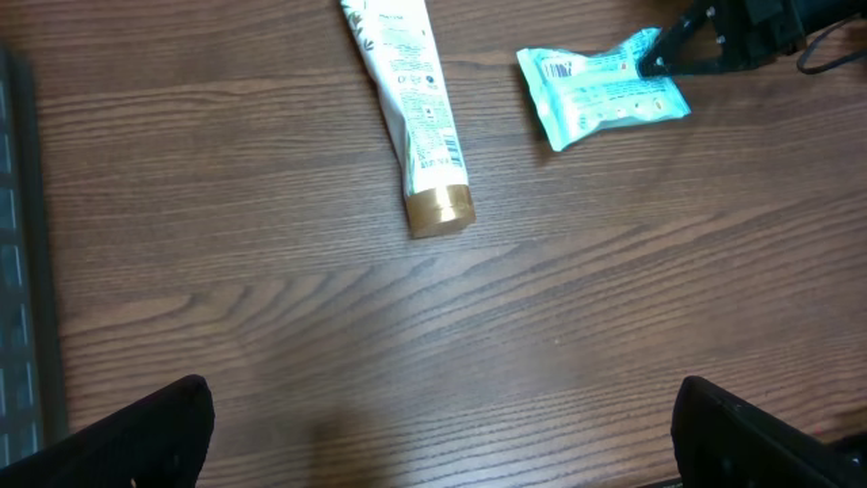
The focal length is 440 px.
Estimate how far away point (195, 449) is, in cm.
9.0
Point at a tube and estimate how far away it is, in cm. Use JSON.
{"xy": [389, 22], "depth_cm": 33.1}
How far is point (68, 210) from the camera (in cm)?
32.3
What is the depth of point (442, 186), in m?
0.304
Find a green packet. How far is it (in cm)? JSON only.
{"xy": [591, 92], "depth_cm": 35.1}
